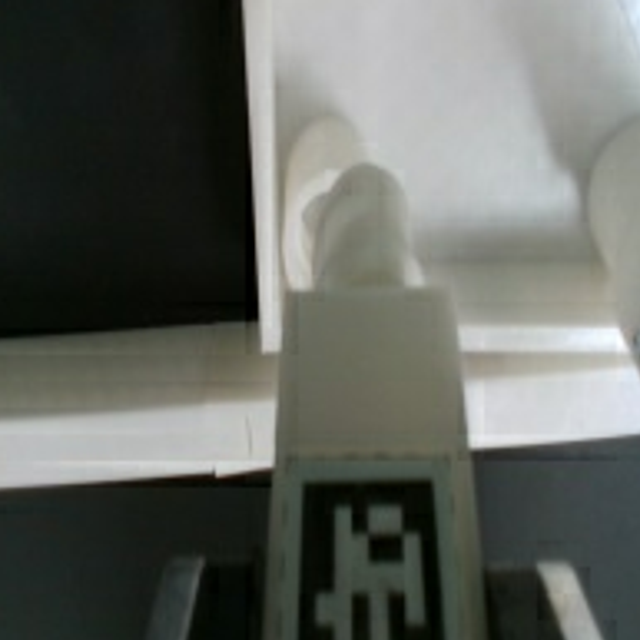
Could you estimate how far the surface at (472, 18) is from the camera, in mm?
182 millimetres

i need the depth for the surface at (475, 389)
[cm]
20.2 centimetres

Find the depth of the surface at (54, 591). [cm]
28.5 centimetres

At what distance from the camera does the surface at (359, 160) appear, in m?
0.186 metres

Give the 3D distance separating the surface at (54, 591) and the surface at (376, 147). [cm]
22.0 centimetres

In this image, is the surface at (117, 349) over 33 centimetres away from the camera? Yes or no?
no

